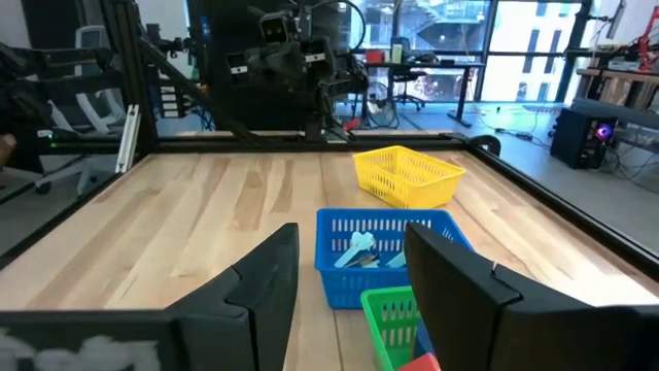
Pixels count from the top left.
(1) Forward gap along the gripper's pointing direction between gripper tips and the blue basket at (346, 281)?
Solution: The blue basket at (346, 281): 158 mm.
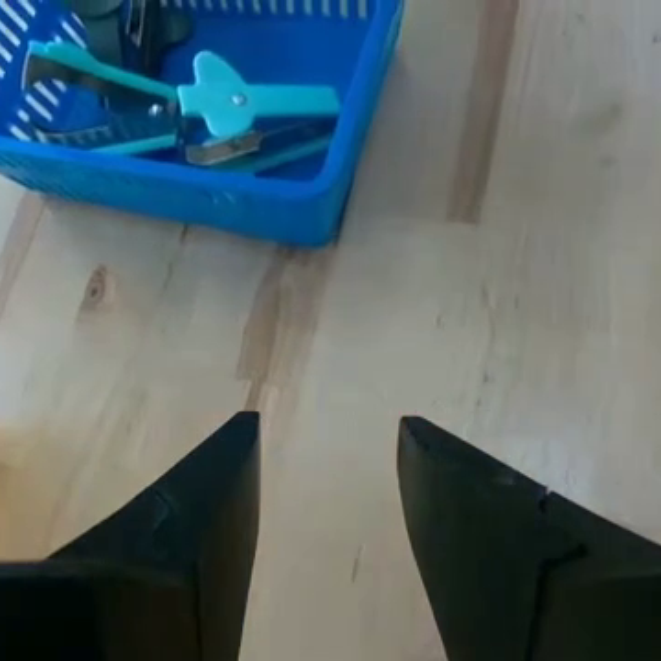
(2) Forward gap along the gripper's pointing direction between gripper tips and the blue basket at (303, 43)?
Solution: The blue basket at (303, 43): 159 mm.
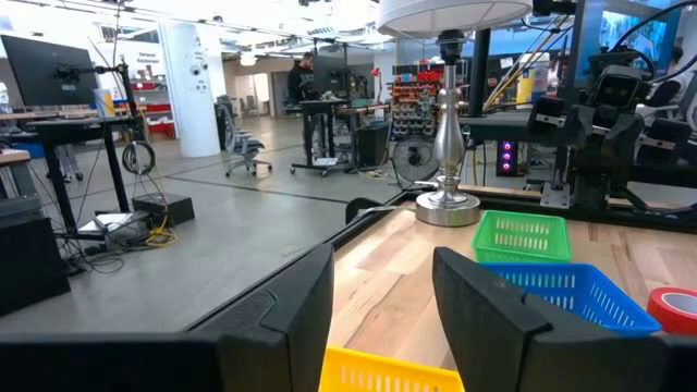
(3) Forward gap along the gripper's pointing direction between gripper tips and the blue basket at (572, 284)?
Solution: The blue basket at (572, 284): 235 mm.
